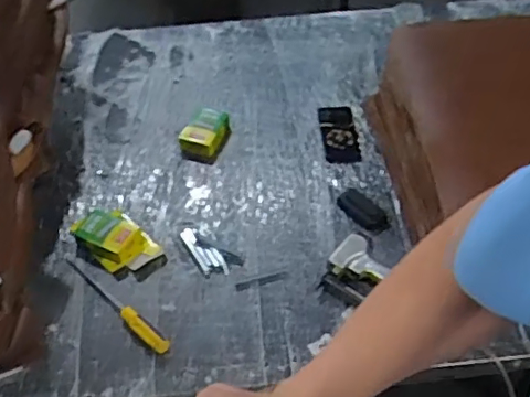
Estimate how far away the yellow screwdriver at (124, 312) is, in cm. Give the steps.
Edges: (66, 260), (167, 353)
Physical span across the view ≈ 25.0 cm
Apparent span = √((167 − 66)² + (353 − 260)²) = 137 px
Focal length ≈ 630 px
Depth = focal length × physical span ÷ apparent span = 630 × 25.0 ÷ 137 = 115.0 cm
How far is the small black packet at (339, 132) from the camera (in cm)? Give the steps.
Edges: (334, 106), (344, 164)
Physical span across the view ≈ 13.1 cm
Apparent span = √((344 − 334)² + (164 − 106)²) = 59 px
Depth = focal length × physical span ÷ apparent span = 630 × 13.1 ÷ 59 = 139.9 cm
